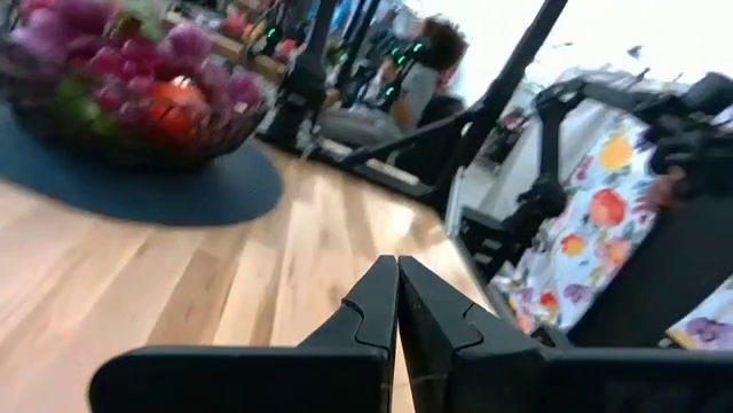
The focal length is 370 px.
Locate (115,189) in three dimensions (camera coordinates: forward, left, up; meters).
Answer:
(0.381, 0.263, 0.020)

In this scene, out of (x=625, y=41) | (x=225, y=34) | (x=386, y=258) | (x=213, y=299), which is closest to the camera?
(x=386, y=258)

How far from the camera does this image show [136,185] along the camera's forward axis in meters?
0.41

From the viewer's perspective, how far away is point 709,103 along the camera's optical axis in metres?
0.61

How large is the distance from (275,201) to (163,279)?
22.7 cm

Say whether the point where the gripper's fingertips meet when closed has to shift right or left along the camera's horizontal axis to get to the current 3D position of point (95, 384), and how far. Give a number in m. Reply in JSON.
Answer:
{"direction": "left", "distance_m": 0.036}

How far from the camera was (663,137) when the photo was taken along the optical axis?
0.64 meters

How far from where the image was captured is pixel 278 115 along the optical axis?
72.0 cm

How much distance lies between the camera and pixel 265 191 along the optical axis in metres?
0.53

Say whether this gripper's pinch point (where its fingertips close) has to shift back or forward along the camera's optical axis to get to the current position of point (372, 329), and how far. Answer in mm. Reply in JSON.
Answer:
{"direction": "back", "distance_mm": 46}

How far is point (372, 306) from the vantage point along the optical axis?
73mm

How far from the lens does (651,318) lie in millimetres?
1741

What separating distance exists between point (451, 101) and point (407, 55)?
37.0cm

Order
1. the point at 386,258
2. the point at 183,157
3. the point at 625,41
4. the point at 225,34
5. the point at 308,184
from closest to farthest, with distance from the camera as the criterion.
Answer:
1. the point at 386,258
2. the point at 183,157
3. the point at 308,184
4. the point at 225,34
5. the point at 625,41

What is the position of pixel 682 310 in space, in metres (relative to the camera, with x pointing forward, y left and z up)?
(1.631, -1.395, -0.448)

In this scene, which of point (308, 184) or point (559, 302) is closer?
point (308, 184)

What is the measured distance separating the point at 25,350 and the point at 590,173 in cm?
304.0

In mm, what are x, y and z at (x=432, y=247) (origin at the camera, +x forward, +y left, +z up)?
(648, -111, -66)

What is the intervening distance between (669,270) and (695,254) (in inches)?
5.06

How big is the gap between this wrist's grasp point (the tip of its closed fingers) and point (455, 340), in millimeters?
49

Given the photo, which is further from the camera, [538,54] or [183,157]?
[538,54]

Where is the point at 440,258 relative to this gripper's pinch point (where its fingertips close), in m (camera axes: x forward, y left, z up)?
(0.515, -0.110, -0.063)

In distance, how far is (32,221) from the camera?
0.30 metres

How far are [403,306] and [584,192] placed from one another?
9.725ft

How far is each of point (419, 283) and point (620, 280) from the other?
231.1cm

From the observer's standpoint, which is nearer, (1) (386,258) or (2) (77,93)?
(1) (386,258)

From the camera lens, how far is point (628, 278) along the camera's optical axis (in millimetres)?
1902
